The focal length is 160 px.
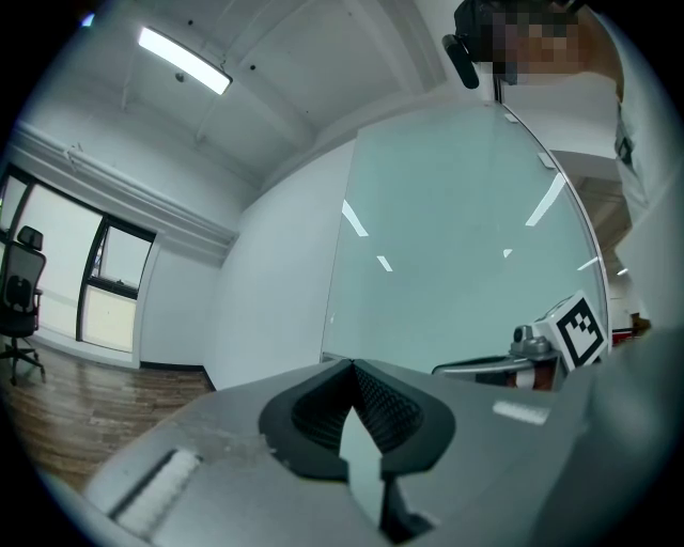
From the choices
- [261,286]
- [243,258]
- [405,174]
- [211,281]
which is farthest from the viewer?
[211,281]

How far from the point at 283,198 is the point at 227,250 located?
141.2 cm

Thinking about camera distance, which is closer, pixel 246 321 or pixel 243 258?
pixel 246 321

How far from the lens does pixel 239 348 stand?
3.351 feet

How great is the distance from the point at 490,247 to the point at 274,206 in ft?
5.095

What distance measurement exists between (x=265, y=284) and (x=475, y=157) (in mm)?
1259

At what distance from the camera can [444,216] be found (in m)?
0.436

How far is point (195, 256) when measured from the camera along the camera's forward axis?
1.732 meters

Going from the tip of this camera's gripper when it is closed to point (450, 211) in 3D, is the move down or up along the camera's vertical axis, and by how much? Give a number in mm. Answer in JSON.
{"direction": "up", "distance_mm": 251}

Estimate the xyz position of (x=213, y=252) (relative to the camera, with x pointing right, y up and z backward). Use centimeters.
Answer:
(-189.8, 32.4, -193.3)

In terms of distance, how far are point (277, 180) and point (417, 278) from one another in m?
2.459

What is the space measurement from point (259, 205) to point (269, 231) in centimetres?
76.1

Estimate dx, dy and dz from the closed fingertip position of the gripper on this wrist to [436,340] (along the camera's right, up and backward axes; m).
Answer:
(0.228, -0.115, -0.258)

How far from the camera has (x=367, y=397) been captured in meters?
0.084

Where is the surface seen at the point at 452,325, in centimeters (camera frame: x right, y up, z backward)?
(27.2, -12.7, -35.5)

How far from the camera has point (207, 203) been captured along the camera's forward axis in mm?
1767

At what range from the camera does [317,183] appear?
1017 mm

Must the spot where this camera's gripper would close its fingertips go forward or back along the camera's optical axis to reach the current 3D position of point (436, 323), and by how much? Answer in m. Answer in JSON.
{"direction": "forward", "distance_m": 0.270}

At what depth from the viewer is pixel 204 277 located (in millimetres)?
1843

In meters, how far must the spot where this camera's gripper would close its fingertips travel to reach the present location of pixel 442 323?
0.365

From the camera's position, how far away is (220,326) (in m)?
1.387

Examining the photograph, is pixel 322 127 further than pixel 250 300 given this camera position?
Yes

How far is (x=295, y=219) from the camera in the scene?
1.027 metres

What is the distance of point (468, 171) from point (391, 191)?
0.946 feet

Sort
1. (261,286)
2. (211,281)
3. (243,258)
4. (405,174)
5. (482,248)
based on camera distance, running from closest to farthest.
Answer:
(482,248), (405,174), (261,286), (243,258), (211,281)

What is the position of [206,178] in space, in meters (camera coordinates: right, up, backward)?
(-2.007, 1.400, -1.705)

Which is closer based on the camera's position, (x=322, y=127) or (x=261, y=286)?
(x=261, y=286)
